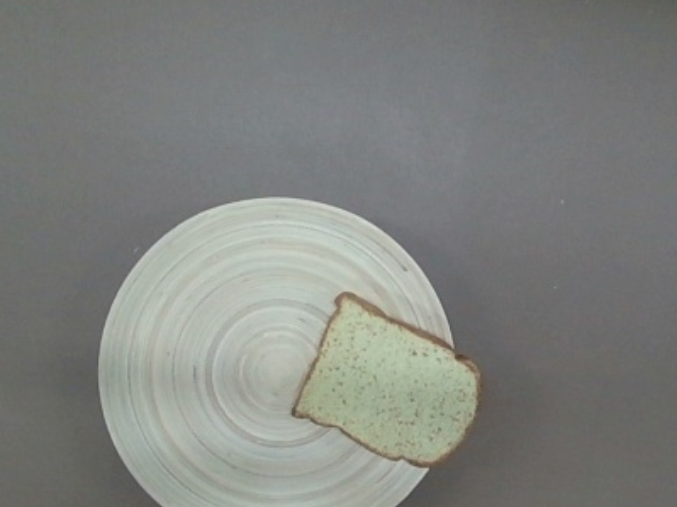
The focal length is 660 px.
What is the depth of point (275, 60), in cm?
54.8
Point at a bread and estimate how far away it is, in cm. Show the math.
Position in the image: (384, 382)
Edge pixels: (319, 353), (471, 423)
Apparent size = sqrt((471 - 319)^2 + (423 - 353)^2) = 167 px
True size ≈ 13.9 cm
Distance from the camera = focal length * true size / apparent size = 660 * 13.9 / 167 = 54.9 cm
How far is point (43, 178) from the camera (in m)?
0.557
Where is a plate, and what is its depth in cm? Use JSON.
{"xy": [218, 317], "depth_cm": 56.8}
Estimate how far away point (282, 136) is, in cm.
56.0
